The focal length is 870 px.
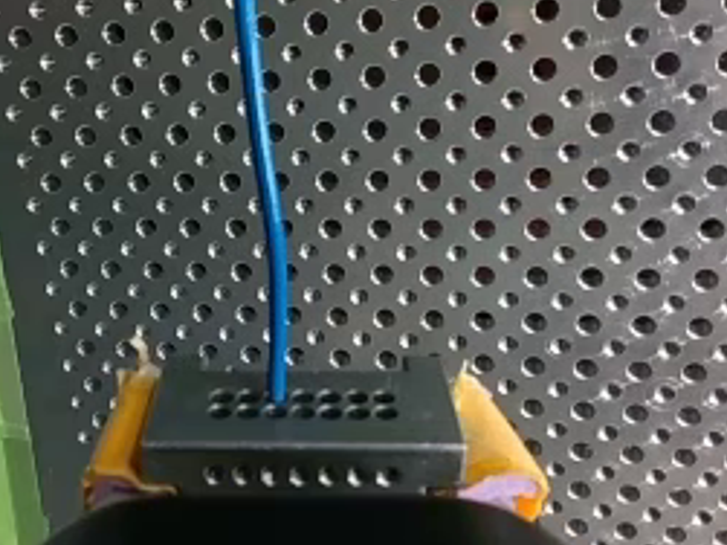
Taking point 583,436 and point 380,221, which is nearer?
point 380,221

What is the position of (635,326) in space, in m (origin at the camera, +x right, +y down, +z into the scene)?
(0.106, 0.021, 0.352)

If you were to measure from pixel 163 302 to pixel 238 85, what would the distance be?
0.105 m

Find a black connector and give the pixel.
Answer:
(302, 427)

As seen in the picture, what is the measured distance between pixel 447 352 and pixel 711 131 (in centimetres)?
12.9

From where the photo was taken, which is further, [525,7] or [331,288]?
[331,288]

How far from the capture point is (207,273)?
0.369 metres

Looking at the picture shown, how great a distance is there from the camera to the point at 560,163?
12.91 inches

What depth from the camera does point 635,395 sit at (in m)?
0.363

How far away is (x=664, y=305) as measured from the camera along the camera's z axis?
345 millimetres

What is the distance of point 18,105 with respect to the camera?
0.350 m

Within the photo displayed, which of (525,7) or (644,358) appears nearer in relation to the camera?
(525,7)

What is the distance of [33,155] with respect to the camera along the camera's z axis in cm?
35.8

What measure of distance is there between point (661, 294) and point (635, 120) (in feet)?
0.227

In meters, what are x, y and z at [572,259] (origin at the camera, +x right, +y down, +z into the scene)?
(0.079, -0.005, 0.342)

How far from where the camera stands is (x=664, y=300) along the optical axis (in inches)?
13.56

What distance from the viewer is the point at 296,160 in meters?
0.343

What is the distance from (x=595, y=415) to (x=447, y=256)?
0.303 ft
